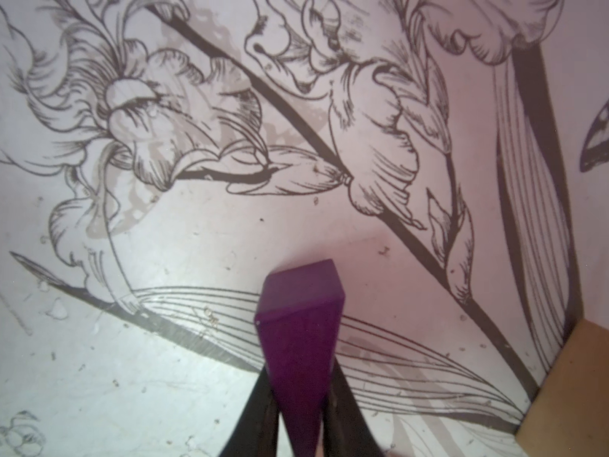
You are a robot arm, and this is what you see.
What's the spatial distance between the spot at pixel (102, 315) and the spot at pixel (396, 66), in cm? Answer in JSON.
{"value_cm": 13.6}
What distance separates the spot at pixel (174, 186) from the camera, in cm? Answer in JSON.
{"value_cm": 8.9}
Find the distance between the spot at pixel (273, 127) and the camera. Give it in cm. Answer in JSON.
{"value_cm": 8.9}
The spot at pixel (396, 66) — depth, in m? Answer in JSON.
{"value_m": 0.089}
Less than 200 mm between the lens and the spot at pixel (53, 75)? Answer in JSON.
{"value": true}
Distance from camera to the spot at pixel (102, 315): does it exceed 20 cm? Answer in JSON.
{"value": false}
